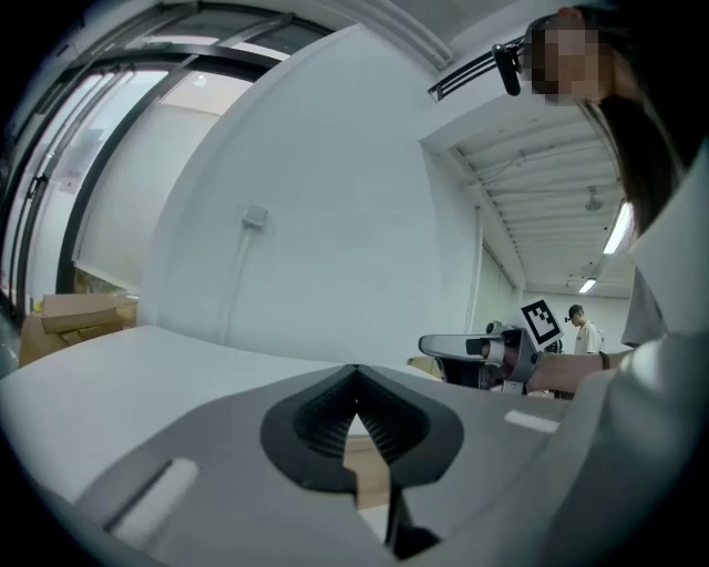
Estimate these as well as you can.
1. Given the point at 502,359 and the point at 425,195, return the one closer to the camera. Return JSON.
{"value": "point at 502,359"}
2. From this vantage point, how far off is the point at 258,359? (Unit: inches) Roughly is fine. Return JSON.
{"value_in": 20}
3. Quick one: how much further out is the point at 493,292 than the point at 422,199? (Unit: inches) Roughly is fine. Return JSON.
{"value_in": 55}
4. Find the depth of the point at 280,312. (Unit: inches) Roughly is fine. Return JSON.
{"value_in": 26}
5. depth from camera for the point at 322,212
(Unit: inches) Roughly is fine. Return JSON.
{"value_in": 29}
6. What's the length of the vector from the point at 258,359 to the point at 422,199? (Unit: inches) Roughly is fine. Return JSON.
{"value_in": 53}
